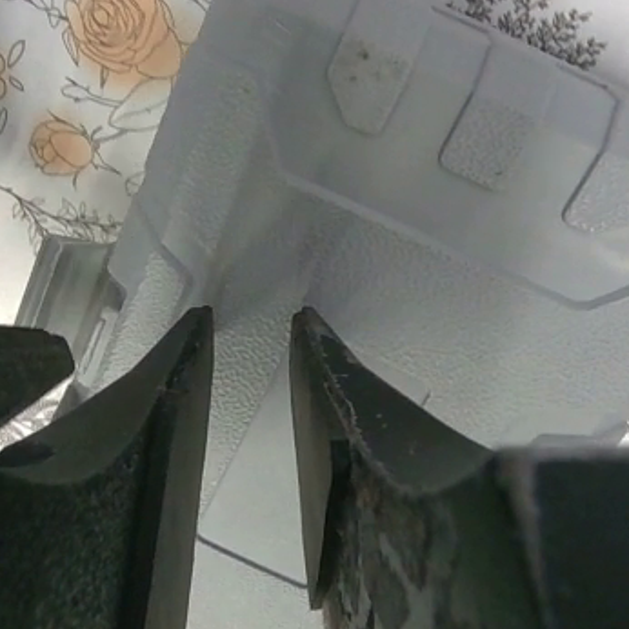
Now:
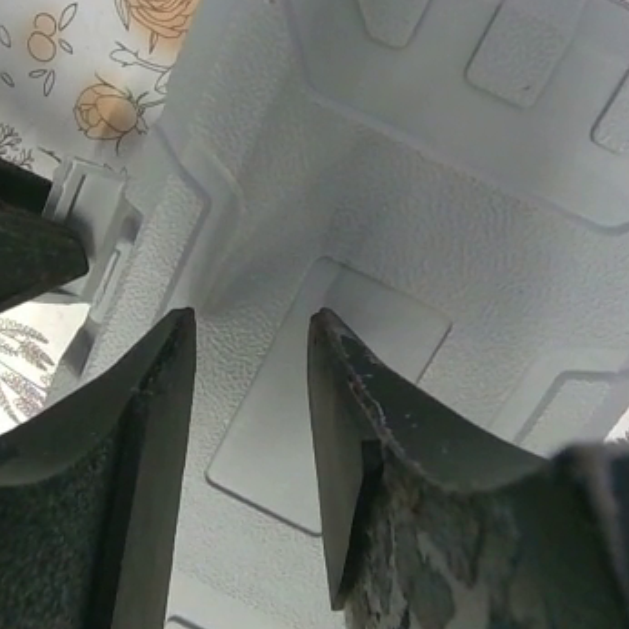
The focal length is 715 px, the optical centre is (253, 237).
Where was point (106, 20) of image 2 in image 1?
[55, 57]
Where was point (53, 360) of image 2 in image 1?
hidden
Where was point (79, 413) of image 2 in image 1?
on the gripper
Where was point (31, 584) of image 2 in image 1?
on the gripper
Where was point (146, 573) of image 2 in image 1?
on the gripper
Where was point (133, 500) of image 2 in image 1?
on the gripper
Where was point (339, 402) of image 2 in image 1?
on the gripper
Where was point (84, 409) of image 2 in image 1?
on the gripper
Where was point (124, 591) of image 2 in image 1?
on the gripper
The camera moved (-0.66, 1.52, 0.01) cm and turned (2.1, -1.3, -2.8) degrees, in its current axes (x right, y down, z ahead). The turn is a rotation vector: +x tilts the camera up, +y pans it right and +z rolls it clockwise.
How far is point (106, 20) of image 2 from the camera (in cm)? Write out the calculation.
Same point in image 1: (55, 57)
Lens distortion: small
Without the rotation = (55, 57) rotated by (-2.1, 1.3, 2.8) degrees = (82, 77)
Disparity in y = 77 - 20 = 57 px
Pixels from centre = 77 - 237 = -160 px
Depth = (focal length · move down - pixels from centre · move ahead) / disparity = (715 · 1.52 - (-160) · 0.01) / 57 = (1086.8 - (-1.6)) / 57 = 1088.4 / 57 = 19.1 cm
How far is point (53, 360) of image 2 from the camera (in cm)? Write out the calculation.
Same point in image 1: hidden, so can't triangulate
Depth ≈ 23.0 cm
